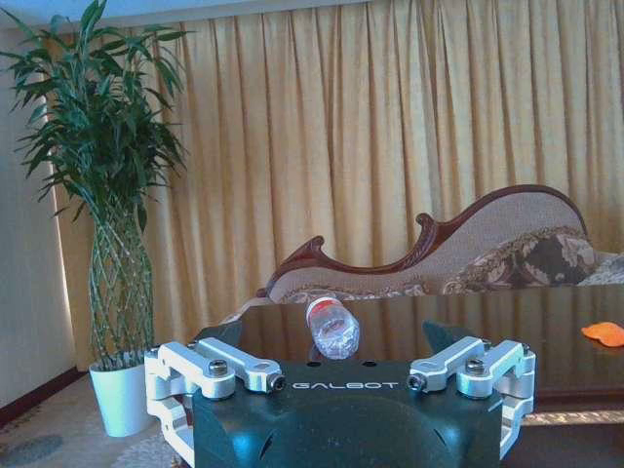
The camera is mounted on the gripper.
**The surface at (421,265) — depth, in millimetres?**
About 1976 mm from the camera.

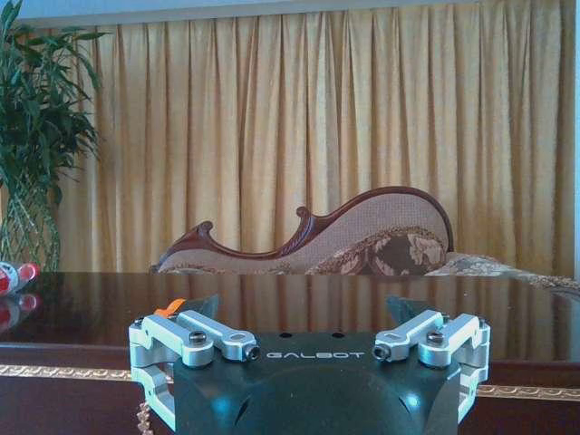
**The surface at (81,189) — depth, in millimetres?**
About 2674 mm from the camera.

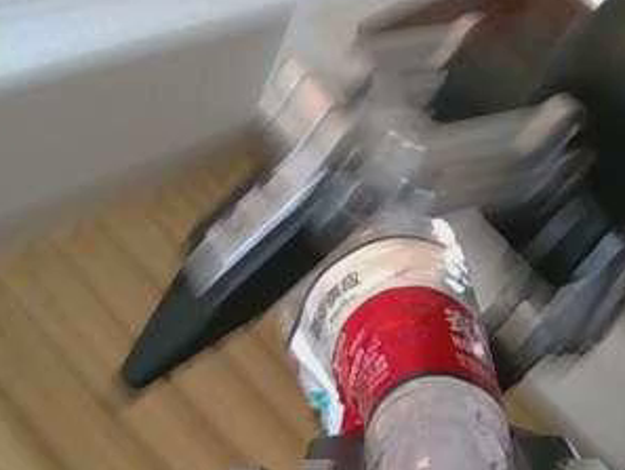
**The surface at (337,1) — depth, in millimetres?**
About 2584 mm from the camera.

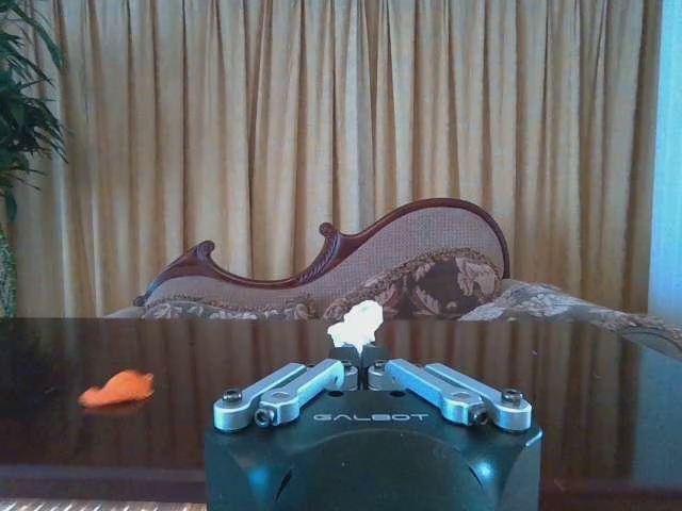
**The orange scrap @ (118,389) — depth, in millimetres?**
About 403 mm from the camera.

